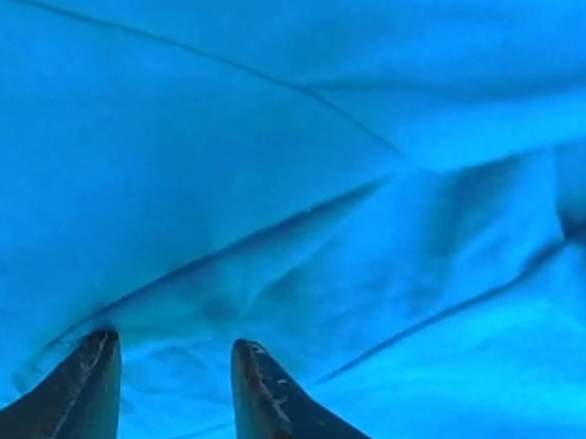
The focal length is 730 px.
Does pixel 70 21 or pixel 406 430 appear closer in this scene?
pixel 70 21

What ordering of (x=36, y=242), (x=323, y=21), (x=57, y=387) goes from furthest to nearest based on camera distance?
(x=36, y=242) → (x=323, y=21) → (x=57, y=387)

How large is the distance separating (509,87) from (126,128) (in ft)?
0.228

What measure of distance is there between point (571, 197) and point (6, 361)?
131 millimetres

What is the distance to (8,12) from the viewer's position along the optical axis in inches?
5.18

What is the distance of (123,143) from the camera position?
0.143 m

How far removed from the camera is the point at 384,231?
147 mm

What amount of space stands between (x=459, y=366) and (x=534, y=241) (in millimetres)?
33

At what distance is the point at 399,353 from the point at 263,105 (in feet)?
0.200

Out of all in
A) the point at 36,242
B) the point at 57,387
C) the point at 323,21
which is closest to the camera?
the point at 57,387

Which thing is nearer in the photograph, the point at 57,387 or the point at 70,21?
the point at 57,387

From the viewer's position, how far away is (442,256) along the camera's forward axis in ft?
0.484

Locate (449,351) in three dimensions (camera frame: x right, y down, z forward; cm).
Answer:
(3.2, 2.8, 15.8)

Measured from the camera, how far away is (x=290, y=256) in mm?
152

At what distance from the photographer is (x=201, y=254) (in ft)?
0.507

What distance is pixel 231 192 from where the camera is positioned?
5.76 inches

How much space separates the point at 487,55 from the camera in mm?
130

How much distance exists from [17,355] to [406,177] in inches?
4.02

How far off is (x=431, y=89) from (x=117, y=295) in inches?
3.13

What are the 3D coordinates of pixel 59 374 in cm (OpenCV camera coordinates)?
(-3.8, 2.5, 11.4)

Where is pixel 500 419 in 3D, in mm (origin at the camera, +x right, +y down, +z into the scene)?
(45, 44, 165)

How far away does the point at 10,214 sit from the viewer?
0.153 m
